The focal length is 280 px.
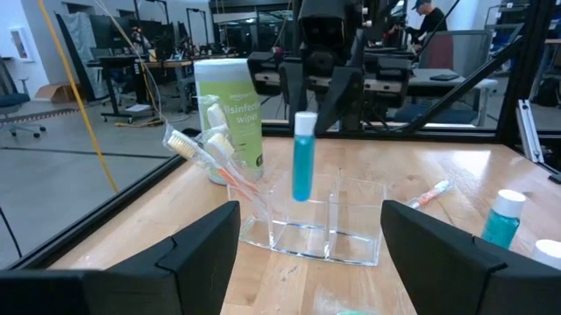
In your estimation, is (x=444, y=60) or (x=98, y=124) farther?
(x=98, y=124)

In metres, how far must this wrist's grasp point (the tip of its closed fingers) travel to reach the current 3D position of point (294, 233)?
0.293

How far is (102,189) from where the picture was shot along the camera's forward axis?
2.156 m

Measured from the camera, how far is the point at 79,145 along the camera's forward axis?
10.108ft

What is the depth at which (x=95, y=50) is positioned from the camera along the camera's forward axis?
3.581 meters

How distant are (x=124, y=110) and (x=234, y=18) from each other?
2020mm

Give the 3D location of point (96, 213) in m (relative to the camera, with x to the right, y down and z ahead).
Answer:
(-0.280, 0.080, 0.423)

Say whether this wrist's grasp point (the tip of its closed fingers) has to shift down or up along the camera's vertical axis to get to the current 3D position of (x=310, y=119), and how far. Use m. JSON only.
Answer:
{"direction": "up", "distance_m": 0.059}

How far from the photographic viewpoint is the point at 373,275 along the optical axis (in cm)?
31.7

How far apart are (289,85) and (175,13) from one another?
14.757ft

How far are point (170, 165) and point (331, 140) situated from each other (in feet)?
1.283

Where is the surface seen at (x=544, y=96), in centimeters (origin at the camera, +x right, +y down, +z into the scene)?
(302.5, -74.0, 324.6)

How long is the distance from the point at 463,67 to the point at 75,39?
439.6 centimetres

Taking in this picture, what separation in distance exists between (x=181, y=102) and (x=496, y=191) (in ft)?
13.226

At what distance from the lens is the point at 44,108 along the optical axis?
4.059m

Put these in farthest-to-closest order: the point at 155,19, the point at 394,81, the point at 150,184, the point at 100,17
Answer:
the point at 155,19 → the point at 100,17 → the point at 150,184 → the point at 394,81

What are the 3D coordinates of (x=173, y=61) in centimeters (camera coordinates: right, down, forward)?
(-132.9, -120.9, 344.4)

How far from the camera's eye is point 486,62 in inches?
24.36

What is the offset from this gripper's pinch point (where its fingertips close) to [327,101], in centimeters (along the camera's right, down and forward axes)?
(3.5, -8.0, 18.2)

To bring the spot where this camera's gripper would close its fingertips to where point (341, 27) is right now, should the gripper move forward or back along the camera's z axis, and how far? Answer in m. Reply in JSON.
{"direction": "forward", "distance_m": 0.169}

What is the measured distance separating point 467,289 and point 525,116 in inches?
28.98

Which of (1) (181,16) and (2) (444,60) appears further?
(1) (181,16)

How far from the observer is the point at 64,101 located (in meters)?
4.262

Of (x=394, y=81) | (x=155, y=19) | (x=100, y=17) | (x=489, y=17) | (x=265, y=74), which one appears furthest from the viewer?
(x=155, y=19)

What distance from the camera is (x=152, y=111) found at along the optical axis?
13.268 ft

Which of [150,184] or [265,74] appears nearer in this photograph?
[265,74]

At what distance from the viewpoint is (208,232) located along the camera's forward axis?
77mm
